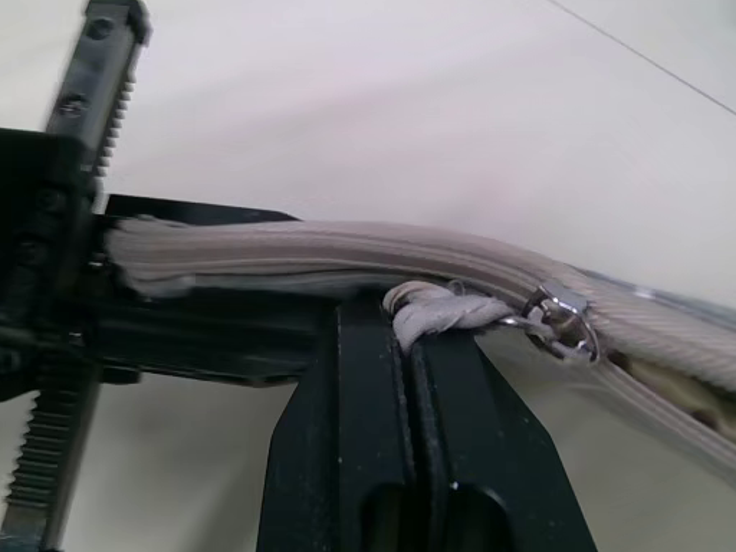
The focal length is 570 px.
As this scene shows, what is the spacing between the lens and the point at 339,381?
6.7 cm

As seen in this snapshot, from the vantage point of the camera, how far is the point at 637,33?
316 mm

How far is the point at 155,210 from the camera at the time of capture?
10.5cm

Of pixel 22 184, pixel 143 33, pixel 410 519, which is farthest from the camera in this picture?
pixel 143 33

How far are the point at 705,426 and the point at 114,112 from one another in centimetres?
12.3

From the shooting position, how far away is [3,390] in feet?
0.330

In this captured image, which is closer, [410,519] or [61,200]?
[410,519]

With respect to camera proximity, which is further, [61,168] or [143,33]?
[143,33]

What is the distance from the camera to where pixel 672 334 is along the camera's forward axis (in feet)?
0.255

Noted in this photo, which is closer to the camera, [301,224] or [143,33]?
[301,224]

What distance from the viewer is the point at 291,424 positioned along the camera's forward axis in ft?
0.211

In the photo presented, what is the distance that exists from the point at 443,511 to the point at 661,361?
0.038 metres

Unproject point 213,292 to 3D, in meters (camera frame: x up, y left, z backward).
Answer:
(-0.003, 0.027, -0.097)

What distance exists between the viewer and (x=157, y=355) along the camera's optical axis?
0.097 metres

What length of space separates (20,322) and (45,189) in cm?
2.3

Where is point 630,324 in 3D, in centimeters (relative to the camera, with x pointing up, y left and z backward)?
(-0.6, -3.5, -7.8)

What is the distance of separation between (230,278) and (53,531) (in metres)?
0.063

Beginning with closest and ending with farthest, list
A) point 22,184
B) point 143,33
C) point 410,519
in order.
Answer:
point 410,519
point 22,184
point 143,33

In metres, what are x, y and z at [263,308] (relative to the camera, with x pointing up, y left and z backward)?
(-0.005, 0.018, -0.095)

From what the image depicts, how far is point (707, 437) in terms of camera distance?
0.077 metres

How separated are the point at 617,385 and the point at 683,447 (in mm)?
13

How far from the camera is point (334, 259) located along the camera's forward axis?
0.090 meters

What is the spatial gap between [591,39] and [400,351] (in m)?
0.299
